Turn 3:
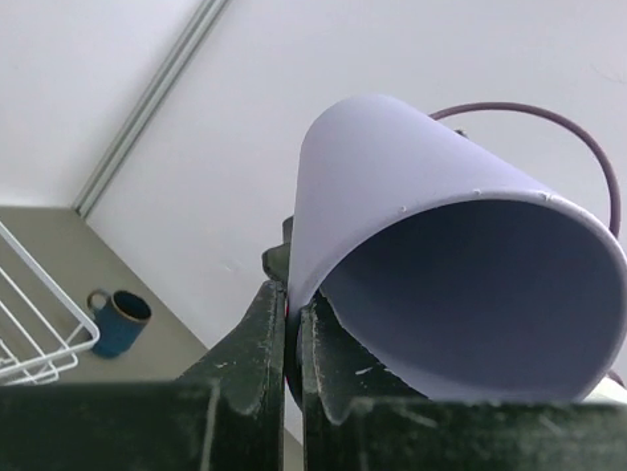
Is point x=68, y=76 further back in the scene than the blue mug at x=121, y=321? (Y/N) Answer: Y
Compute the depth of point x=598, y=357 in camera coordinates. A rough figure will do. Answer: ~133 millimeters
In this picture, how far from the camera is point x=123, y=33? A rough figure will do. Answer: ~842 millimeters
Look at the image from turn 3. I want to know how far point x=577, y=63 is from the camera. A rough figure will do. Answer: ~760 millimeters
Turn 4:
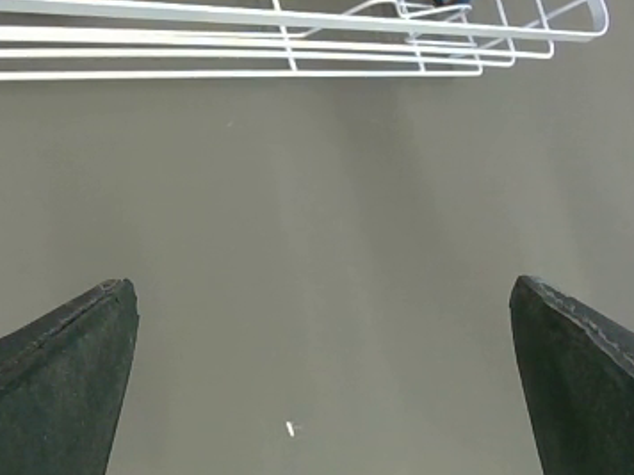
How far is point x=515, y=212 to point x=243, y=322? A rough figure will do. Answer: ~244 millimeters
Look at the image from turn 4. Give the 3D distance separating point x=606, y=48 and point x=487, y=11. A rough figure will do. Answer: ~165 millimeters
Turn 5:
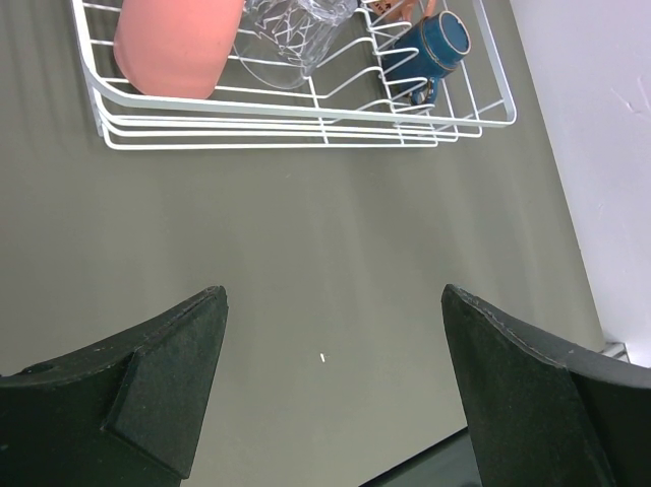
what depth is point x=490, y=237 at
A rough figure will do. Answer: ~537 millimeters
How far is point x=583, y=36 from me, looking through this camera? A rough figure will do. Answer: ~708 millimeters
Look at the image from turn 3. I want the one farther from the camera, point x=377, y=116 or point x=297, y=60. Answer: point x=297, y=60
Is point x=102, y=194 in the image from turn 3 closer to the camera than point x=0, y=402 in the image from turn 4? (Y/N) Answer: N
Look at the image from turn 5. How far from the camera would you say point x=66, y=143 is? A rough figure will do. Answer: ~278 millimeters
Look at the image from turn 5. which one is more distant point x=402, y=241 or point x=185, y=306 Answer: point x=402, y=241
